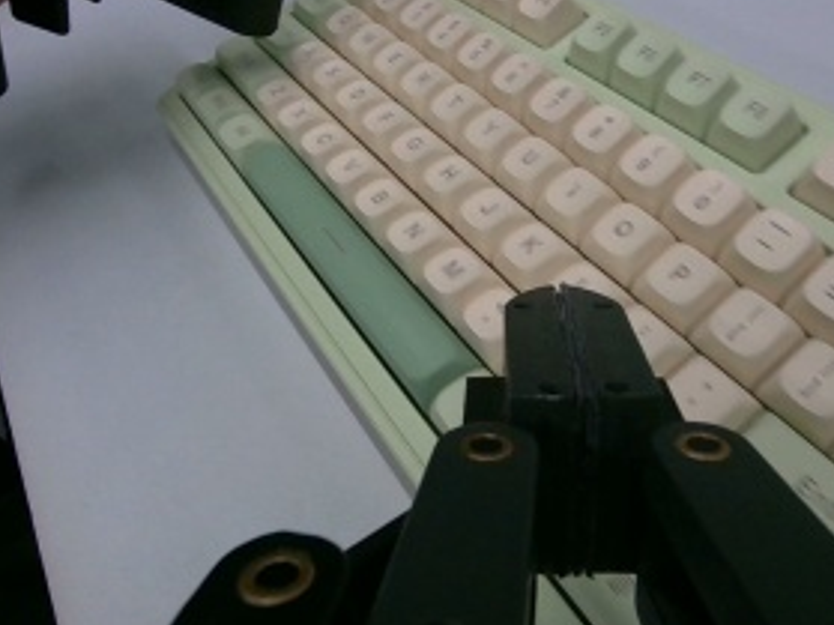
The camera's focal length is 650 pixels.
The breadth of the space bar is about 16 millimetres.
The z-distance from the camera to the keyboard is 192 millimetres.
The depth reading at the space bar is 155 millimetres.
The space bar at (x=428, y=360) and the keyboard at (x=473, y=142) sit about 71 millimetres from each other.
